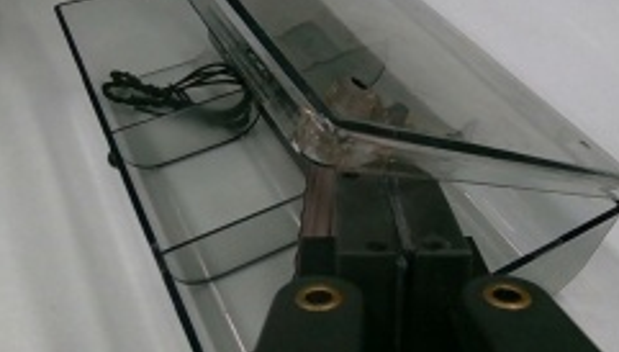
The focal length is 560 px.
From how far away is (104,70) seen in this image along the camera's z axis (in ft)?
0.82

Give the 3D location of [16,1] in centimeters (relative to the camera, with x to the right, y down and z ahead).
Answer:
(-15.9, -9.5, 30.8)

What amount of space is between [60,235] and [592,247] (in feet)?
0.59

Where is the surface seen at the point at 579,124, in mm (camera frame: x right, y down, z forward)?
(120, -23, 241)

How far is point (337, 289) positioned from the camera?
0.233ft

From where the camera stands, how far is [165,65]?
0.868ft

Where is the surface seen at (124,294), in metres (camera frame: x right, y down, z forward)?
(-0.061, 0.039, 0.189)

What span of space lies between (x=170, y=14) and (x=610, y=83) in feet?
0.68

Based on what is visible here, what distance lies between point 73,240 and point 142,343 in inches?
2.01

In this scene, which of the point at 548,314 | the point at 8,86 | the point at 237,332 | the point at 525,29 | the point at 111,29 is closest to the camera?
the point at 548,314

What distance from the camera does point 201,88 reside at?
25.0 cm

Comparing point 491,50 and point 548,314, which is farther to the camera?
point 491,50

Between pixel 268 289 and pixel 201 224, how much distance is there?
37mm

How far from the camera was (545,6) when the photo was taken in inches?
11.95

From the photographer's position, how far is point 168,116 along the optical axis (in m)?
0.24

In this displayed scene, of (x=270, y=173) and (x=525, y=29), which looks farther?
(x=525, y=29)

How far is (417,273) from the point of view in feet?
0.24

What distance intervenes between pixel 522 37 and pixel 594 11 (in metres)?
0.05

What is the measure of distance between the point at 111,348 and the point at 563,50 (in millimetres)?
245

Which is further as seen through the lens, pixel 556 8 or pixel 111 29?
pixel 556 8

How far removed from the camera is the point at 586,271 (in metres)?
0.19

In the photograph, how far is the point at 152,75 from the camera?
0.26 meters

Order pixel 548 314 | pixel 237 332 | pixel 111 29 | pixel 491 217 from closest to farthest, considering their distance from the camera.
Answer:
pixel 548 314 < pixel 237 332 < pixel 491 217 < pixel 111 29
